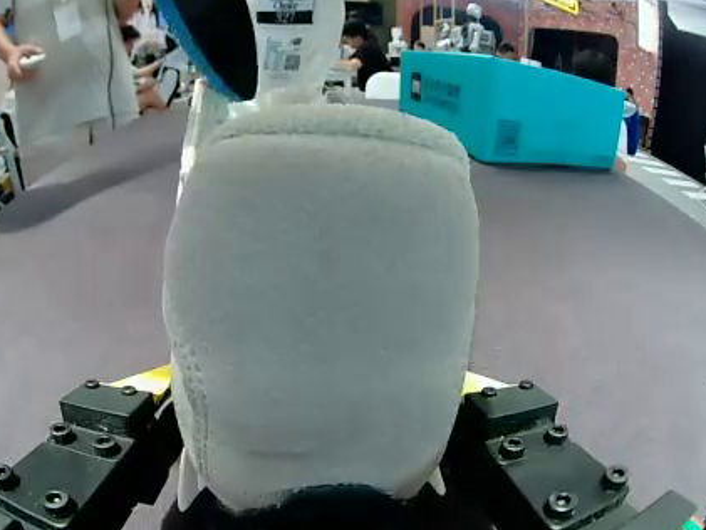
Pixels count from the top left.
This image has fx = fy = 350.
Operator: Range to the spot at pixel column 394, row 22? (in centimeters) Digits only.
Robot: 536.5
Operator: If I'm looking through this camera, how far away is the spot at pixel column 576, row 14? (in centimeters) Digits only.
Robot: 395.5
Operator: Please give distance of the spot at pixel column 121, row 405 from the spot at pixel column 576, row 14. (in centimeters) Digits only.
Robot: 694.4
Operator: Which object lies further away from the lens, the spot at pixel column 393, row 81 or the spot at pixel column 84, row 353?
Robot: spot at pixel column 393, row 81
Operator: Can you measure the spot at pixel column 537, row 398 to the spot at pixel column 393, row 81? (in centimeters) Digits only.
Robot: 167.2
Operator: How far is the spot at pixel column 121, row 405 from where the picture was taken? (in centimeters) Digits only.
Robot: 6.9
